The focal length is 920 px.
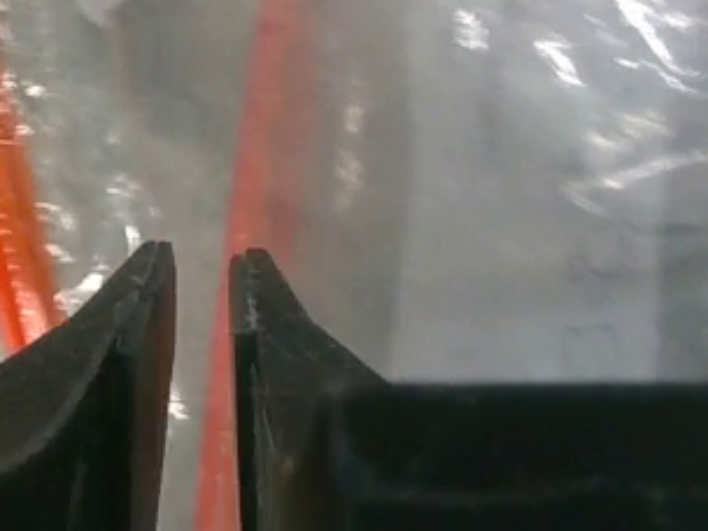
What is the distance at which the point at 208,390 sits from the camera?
8.33 inches

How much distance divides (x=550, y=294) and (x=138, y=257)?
0.108 metres

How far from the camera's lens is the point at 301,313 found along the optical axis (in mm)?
111

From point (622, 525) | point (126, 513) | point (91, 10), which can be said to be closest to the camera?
point (622, 525)

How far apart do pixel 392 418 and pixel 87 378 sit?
52 mm

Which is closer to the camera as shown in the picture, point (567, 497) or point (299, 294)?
point (567, 497)

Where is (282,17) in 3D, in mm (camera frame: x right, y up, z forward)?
(-16, 57, 206)

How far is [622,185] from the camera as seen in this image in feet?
0.687

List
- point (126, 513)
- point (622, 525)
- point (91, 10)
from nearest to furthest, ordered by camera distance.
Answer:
point (622, 525) < point (126, 513) < point (91, 10)

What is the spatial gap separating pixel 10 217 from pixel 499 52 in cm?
11.9

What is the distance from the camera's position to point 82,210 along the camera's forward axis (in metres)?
0.209

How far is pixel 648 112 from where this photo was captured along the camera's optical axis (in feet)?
0.684

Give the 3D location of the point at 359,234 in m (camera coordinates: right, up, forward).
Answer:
(0.001, 0.007, 0.209)

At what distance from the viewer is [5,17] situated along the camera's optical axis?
20.6 centimetres

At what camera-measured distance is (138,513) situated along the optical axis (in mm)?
90

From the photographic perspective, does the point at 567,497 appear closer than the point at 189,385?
Yes

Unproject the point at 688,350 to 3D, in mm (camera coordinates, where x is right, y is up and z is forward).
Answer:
(72, -18, 212)

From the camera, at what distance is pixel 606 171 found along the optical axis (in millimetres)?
209

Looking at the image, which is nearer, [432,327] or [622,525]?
[622,525]

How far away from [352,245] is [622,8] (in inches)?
3.15

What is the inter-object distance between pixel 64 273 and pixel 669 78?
0.472 feet

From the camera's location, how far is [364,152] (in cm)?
20.8

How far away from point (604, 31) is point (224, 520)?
0.138 m
